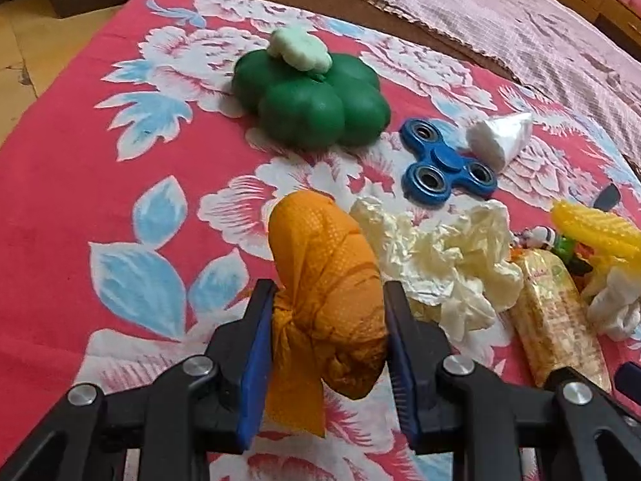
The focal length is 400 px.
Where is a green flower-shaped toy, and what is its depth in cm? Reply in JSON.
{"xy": [319, 104], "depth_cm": 20.4}
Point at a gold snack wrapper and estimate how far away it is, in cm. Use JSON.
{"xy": [549, 317], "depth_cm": 16.2}
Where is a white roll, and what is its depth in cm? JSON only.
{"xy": [494, 139], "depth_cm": 24.8}
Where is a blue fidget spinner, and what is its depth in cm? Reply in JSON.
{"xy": [441, 168], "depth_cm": 23.3}
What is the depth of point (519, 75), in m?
0.712
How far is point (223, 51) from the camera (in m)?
0.258
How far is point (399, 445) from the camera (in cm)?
12.5
